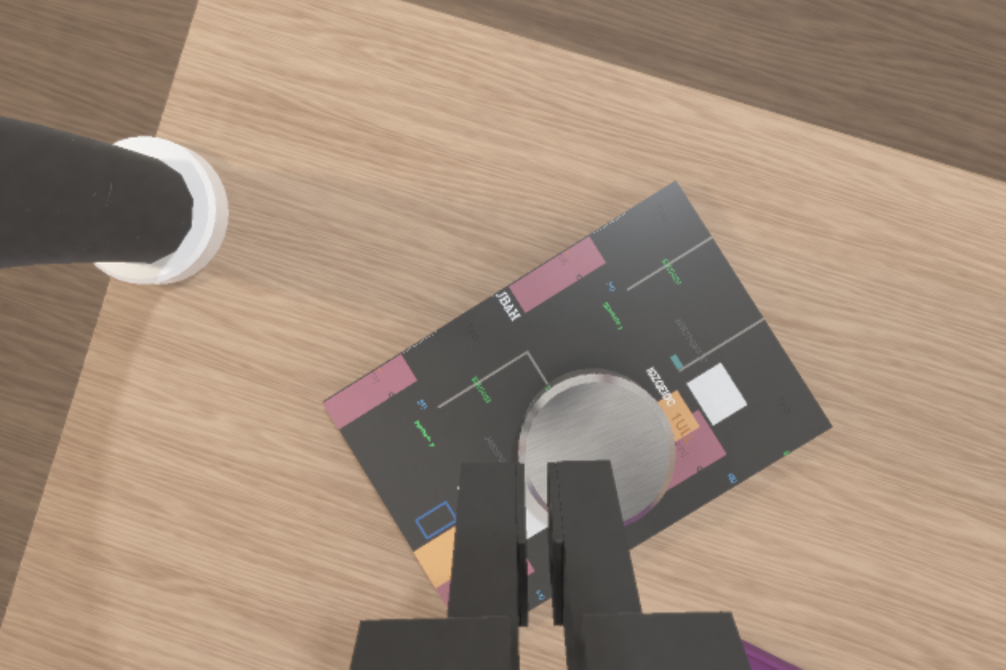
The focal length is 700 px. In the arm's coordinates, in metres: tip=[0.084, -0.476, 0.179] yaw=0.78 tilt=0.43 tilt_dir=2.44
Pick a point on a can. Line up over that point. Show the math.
Can: pixel (600, 432)
Where the gripper would land: (542, 359)
Offset right in the image ≈ 0.031 m
Offset up in the image ≈ -0.036 m
Image right, in the arm's axes = (cos(yaw), sin(yaw)) = (cos(0.78), sin(0.78)) = (0.711, 0.703)
Image up, in the arm's axes = (-sin(yaw), cos(yaw)) = (-0.703, 0.711)
Move = offset right * image right + offset up * image up = 0.031 * (0.711, 0.703) + (-0.036) * (-0.703, 0.711) = (0.047, -0.004) m
Target = tip + move = (0.084, -0.476) + (0.047, -0.004) = (0.131, -0.480) m
Length of the move = sqrt(0.047^2 + (-0.004)^2) = 0.047 m
Already lined up (within 0.02 m)? 0.047 >= 0.02, so no
